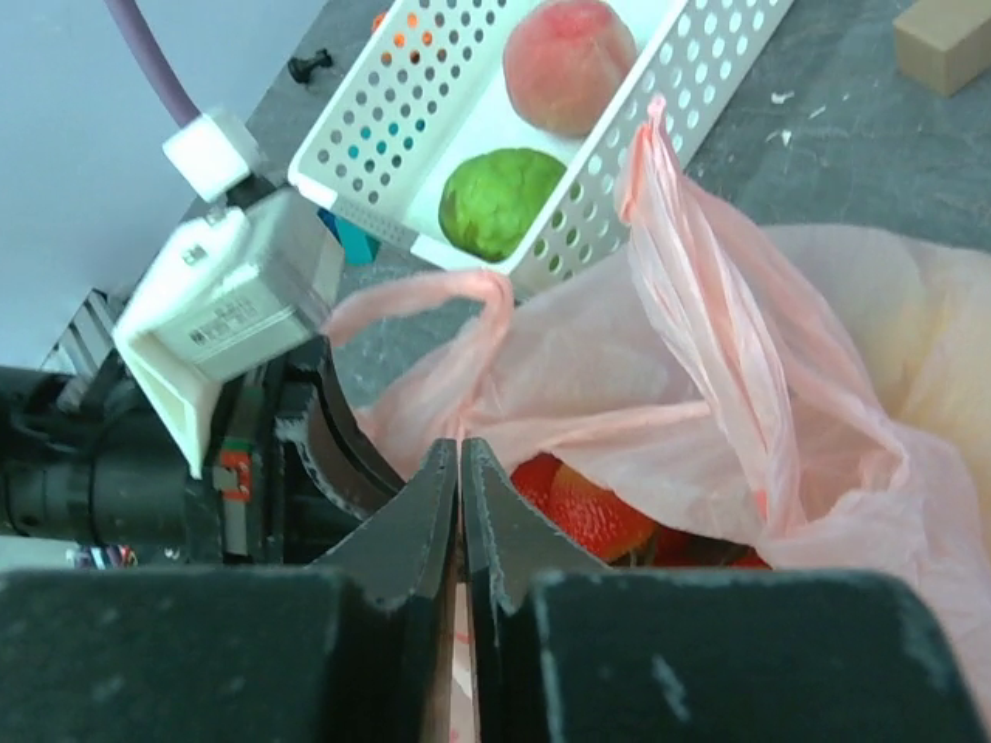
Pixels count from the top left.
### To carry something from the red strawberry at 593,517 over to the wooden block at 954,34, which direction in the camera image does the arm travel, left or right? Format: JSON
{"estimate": "right"}

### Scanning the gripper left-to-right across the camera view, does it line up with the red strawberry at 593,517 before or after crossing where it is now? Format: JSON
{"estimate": "after"}

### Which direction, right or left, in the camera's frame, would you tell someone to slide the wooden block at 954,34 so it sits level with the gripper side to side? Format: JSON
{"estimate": "left"}

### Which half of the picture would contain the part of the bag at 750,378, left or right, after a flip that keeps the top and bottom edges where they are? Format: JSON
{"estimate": "left"}

